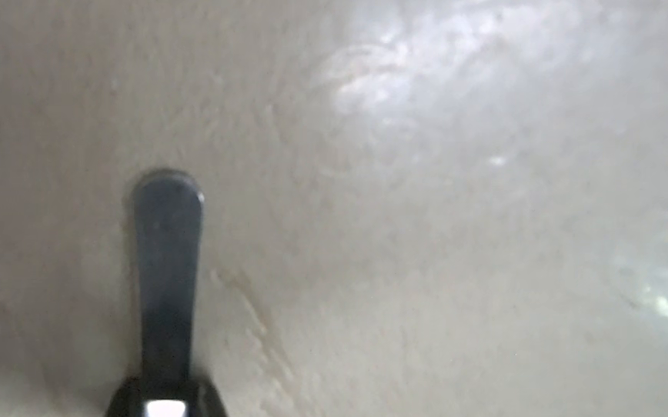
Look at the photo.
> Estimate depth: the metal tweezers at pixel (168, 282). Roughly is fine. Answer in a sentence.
Along the camera's viewing axis, the metal tweezers at pixel (168, 282) is 3 inches out.
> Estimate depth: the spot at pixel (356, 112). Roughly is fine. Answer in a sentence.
Along the camera's viewing axis, the spot at pixel (356, 112) is 3 inches out.
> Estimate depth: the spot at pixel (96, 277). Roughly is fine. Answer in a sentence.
Along the camera's viewing axis, the spot at pixel (96, 277) is 3 inches out.
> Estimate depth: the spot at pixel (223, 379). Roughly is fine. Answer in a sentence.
Along the camera's viewing axis, the spot at pixel (223, 379) is 4 inches out.
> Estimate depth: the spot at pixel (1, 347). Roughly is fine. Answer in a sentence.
Along the camera's viewing axis, the spot at pixel (1, 347) is 3 inches out.
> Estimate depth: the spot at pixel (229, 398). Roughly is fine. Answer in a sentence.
Along the camera's viewing axis, the spot at pixel (229, 398) is 4 inches out.
